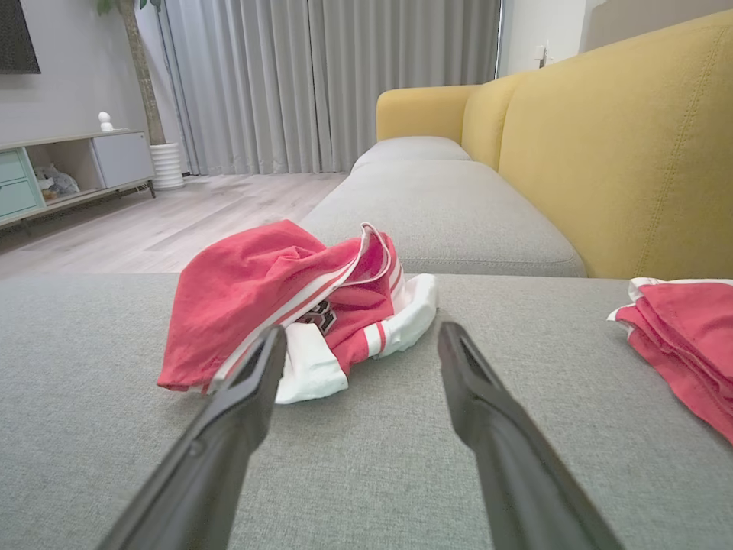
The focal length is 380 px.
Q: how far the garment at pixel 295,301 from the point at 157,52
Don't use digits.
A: four hundred twenty-five centimetres
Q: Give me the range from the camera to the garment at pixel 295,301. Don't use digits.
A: twenty-five centimetres
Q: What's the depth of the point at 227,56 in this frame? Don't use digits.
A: three hundred forty-nine centimetres
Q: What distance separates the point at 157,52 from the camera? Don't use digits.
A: three hundred forty-eight centimetres
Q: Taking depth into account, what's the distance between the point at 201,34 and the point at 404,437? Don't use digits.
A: four hundred twenty-one centimetres
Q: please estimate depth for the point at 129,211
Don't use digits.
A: two hundred fifty-one centimetres
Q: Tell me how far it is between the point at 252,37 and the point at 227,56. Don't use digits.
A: twenty-nine centimetres
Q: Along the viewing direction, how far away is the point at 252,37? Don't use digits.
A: three hundred forty-one centimetres
